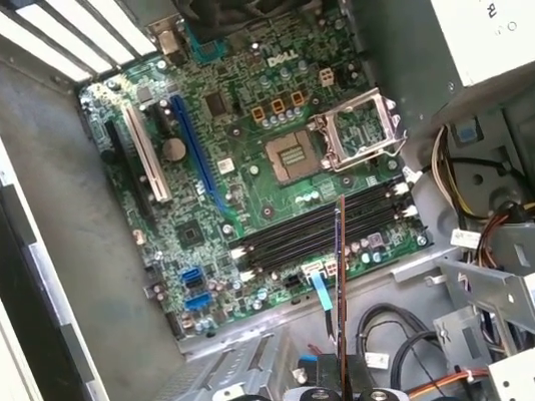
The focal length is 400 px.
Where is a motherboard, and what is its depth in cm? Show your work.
Pixel: (233, 139)
Endpoints: (122, 207), (391, 113)
Apparent size = √((391 - 122)² + (207 - 113)²) = 285 px
Physical size ≈ 24.8 cm
Distance = focal length × physical size / apparent size = 400 × 24.8 / 285 = 34.8 cm
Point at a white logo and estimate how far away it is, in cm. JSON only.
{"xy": [289, 55], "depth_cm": 34.7}
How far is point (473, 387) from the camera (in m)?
0.329
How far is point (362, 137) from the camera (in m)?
0.351
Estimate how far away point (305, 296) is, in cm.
36.5
